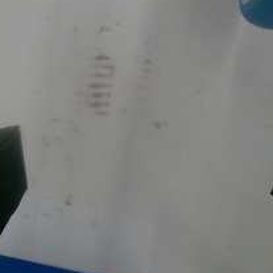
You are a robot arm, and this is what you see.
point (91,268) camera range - 35.3 cm
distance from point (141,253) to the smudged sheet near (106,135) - 14.9 cm
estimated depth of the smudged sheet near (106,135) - 34.3 cm
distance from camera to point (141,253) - 34.8 cm
